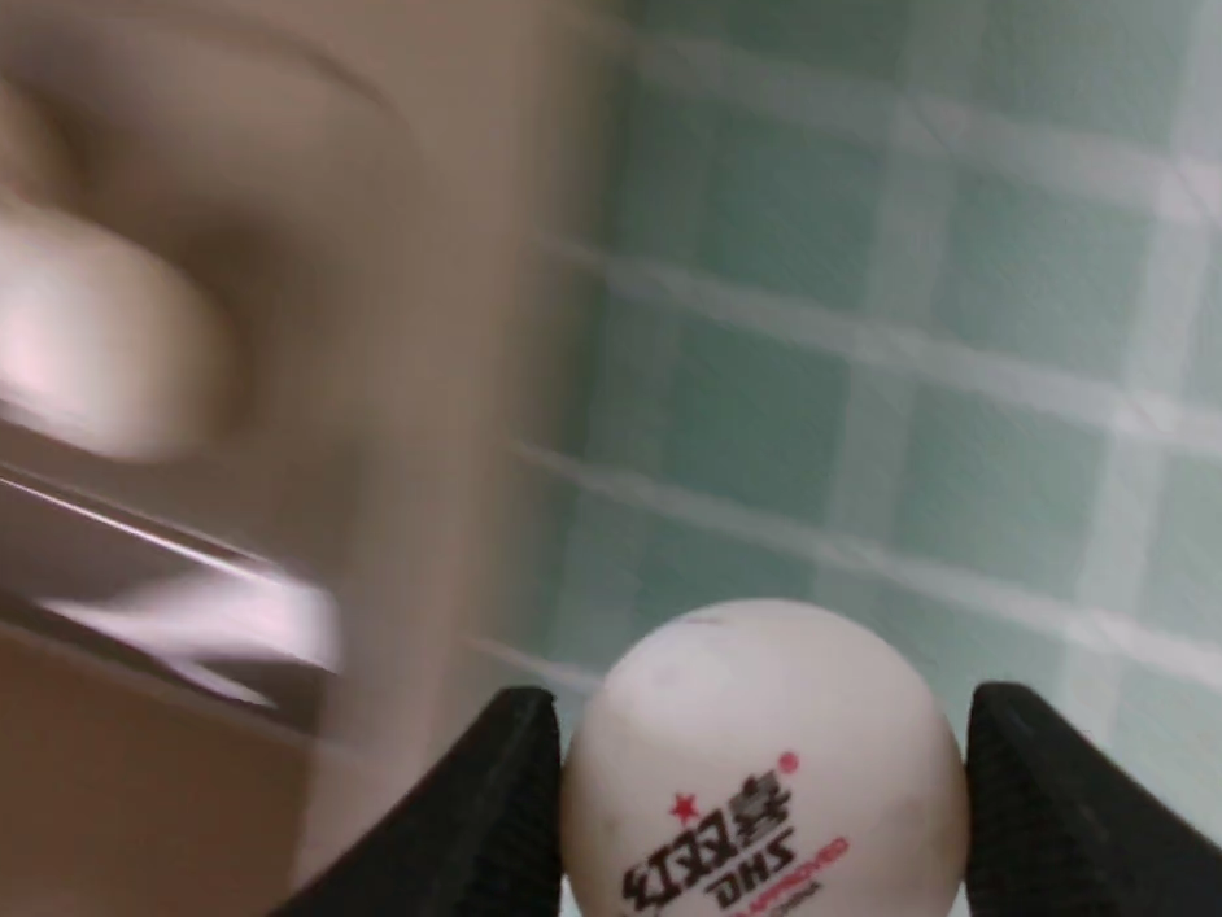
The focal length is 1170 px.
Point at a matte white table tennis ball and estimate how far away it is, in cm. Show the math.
Location: (763, 765)
Endpoints: (567, 758), (960, 758)
Size in pixels = 960 - 567 = 393 px
Actual size ~ 3.7 cm
Distance = focal length * actual size / size in pixels = 1170 * 3.7 / 393 = 11.0 cm
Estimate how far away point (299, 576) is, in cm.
21.7
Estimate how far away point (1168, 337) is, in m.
0.20
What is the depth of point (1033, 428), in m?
0.20
